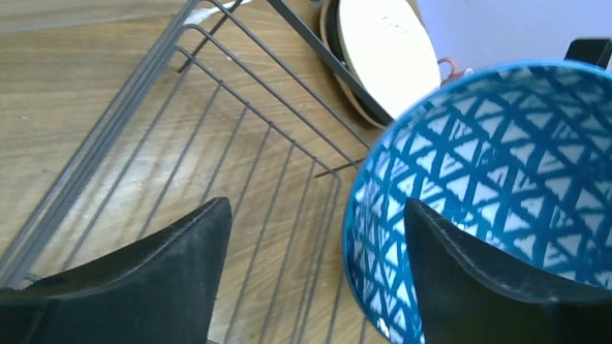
- Which lies nearer to the arm's fingertips, the bowl seen at (536, 154) or the rack seen at (291, 335)? Answer in JSON.
- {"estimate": "bowl"}
